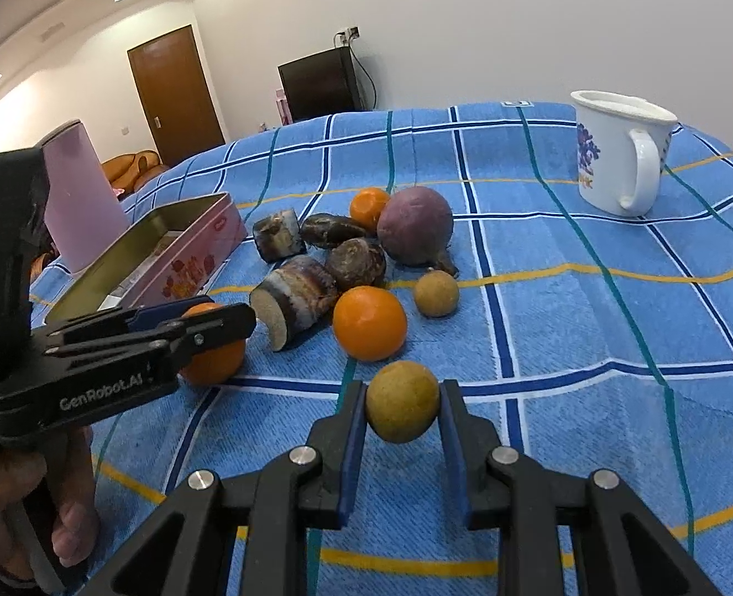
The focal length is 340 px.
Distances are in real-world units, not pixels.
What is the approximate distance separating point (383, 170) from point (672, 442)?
1.156 feet

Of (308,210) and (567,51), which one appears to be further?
(567,51)

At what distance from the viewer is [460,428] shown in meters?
0.09

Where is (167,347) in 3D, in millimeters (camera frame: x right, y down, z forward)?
(-71, 17, 105)

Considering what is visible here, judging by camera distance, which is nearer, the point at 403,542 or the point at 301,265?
the point at 403,542

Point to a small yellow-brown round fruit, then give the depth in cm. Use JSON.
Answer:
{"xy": [403, 401], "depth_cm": 10.5}

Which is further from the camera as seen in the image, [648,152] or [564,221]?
[564,221]

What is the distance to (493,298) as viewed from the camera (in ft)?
0.60

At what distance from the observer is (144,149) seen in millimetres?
3269

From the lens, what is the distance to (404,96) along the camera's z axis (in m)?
1.48

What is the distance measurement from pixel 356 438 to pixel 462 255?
16.3 cm

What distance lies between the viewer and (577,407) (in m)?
0.12

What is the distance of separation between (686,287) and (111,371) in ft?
0.99

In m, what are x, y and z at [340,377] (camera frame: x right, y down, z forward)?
(-0.014, 0.040, 0.168)

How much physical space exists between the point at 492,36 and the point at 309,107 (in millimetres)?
1270

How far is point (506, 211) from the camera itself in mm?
253

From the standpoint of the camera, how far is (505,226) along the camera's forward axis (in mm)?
235

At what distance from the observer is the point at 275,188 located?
1.265 feet

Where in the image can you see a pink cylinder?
(81, 199)
